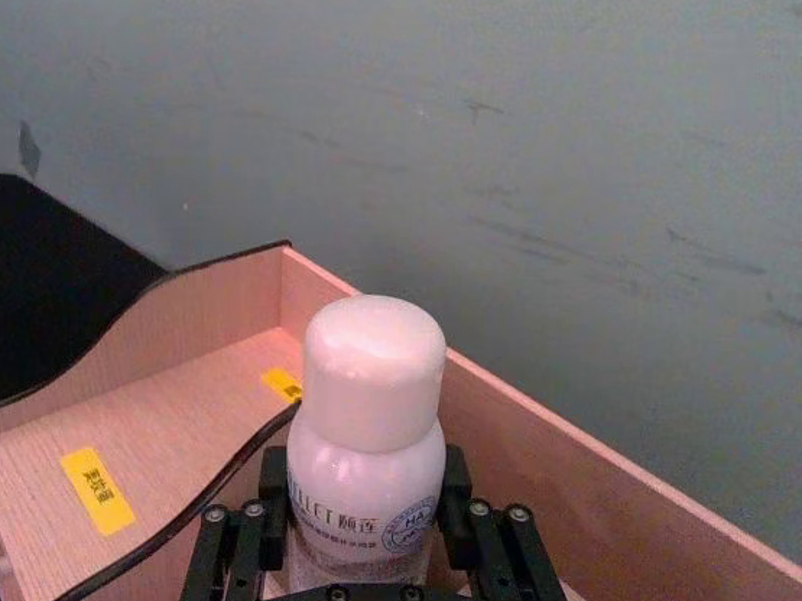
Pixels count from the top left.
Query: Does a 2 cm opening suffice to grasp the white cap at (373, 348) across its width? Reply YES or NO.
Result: NO.
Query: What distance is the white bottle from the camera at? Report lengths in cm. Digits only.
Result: 13
